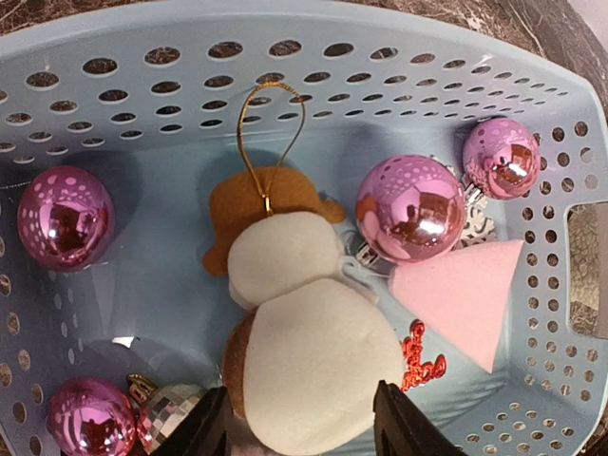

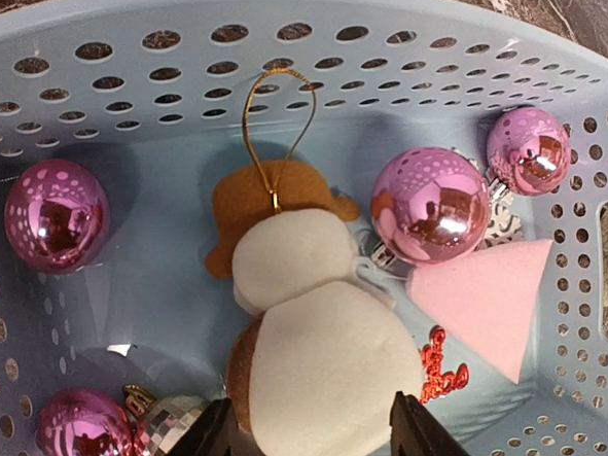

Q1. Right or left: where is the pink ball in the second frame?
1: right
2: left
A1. 1: right

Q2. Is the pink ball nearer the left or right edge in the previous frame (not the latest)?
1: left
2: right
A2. 2: right

